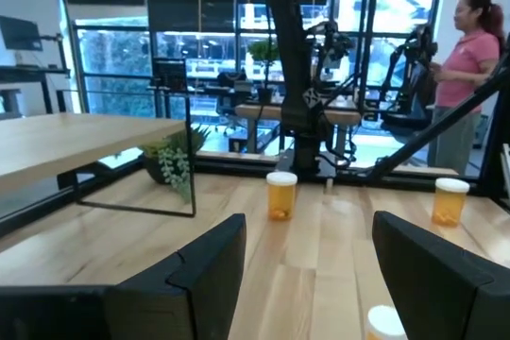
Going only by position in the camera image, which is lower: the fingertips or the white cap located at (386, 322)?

the white cap located at (386, 322)

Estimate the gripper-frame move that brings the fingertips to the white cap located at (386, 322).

2.3 inches to the right, then 4.1 inches down, then 2.2 inches forward

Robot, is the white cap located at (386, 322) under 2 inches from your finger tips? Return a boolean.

false

